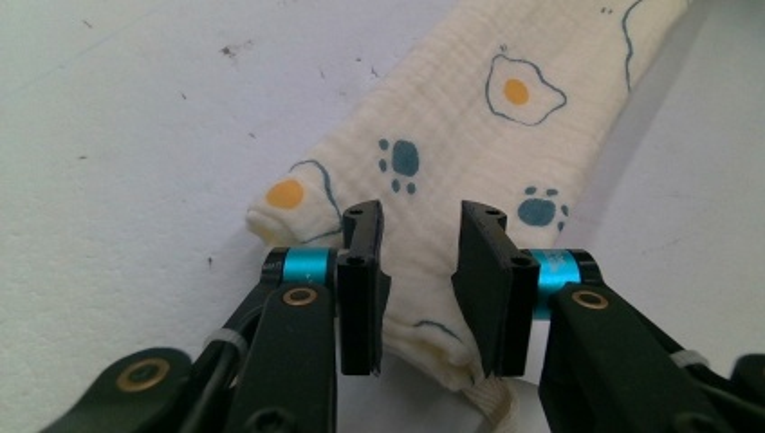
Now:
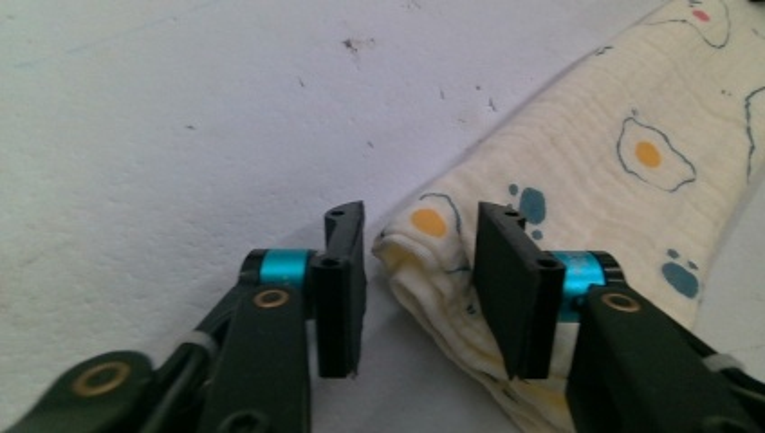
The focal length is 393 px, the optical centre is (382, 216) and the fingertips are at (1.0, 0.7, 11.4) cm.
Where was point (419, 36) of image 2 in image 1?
[296, 27]
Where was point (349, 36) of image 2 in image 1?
[226, 44]
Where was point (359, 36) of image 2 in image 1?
[237, 41]
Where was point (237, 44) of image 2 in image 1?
[121, 76]
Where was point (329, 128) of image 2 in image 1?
[212, 130]
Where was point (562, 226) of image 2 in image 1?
[433, 176]
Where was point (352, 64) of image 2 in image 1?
[231, 67]
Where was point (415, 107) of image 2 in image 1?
[295, 92]
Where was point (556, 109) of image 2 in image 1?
[423, 56]
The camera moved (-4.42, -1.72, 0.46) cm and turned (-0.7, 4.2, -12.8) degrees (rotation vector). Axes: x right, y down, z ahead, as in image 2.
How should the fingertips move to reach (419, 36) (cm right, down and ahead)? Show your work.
Same point in image 1: (296, 27)
Lens distortion: small
Corrected for the turn = (296, 27) rotated by (0.7, -4.2, 12.8) degrees = (311, 0)
Disparity in x = 311 - 419 = -108 px
Pixels from centre = 311 - 382 = -71 px
Depth = (focal length * move right - pixels from centre * move ahead) / disparity = (393 * (-4.42) - (-71) * 0.46) / (-108) = (-1737.06 - (-32.66)) / (-108) = -1704.4 / (-108) = 15.8 cm
Right of the camera = (x - centre x) * depth / focal length = (419 - 382) * 15.8 / 393 = 1.5 cm
Down from the camera = (y - centre y) * depth / focal length = (36 - 216) * 15.8 / 393 = -7.2 cm
From the fingertips = (right, down, depth) - fingertips = (1.5, -7.2, 15.8) - (1.0, 0.7, 11.4) = (0.5, -7.9, 4.4) cm
Is that point where the fingertips would close? no
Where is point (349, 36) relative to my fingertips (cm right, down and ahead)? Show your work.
Same point in image 1: (226, 44)
Lens distortion: small
Corrected for the turn = (226, 44) rotated by (0.7, -4.2, 12.8) degrees = (235, -1)
Disparity in x = 235 - 349 = -114 px
Pixels from centre = 235 - 382 = -147 px
Depth = (focal length * move right - pixels from centre * move ahead) / disparity = (393 * (-4.42) - (-147) * 0.46) / (-114) = (-1737.06 - (-67.62)) / (-114) = -1669.44 / (-114) = 14.6 cm
Right of the camera = (x - centre x) * depth / focal length = (349 - 382) * 14.6 / 393 = -1.2 cm
Down from the camera = (y - centre y) * depth / focal length = (36 - 216) * 14.6 / 393 = -6.7 cm
From the fingertips = (right, down, depth) - fingertips = (-1.2, -6.7, 14.6) - (1.0, 0.7, 11.4) = (-2.2, -7.4, 3.2) cm
Is that point where the fingertips would close? no
